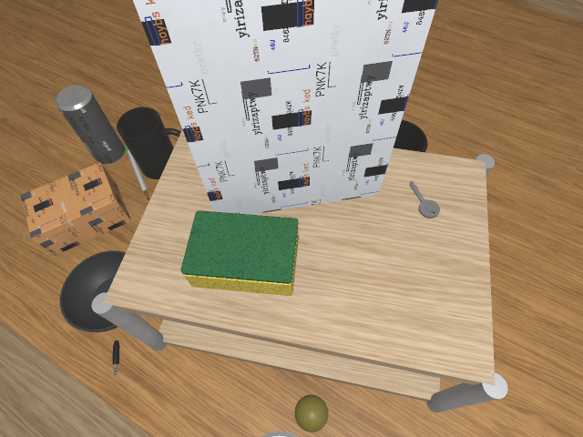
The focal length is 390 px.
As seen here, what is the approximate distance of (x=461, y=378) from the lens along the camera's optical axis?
336 millimetres

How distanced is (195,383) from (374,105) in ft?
1.324

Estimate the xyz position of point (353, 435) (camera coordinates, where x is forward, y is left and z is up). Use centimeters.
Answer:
(46.7, -7.5, -26.0)

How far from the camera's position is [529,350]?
1.676 feet

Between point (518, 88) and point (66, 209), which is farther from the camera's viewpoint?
point (518, 88)

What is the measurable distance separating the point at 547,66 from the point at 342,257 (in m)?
0.689

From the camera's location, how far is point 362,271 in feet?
1.269

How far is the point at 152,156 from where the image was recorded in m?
0.613

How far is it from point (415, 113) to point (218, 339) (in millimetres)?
525

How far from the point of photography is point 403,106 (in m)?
0.318

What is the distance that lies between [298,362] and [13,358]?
1.400 metres

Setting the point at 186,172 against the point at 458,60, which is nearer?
the point at 186,172

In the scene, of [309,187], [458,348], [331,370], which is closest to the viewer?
[458,348]

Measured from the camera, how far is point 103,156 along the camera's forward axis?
658 mm

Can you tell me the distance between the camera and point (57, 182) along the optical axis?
1.933 feet

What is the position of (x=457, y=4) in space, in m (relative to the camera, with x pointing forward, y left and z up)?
(0.887, -0.377, 0.486)

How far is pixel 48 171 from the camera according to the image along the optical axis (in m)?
0.677
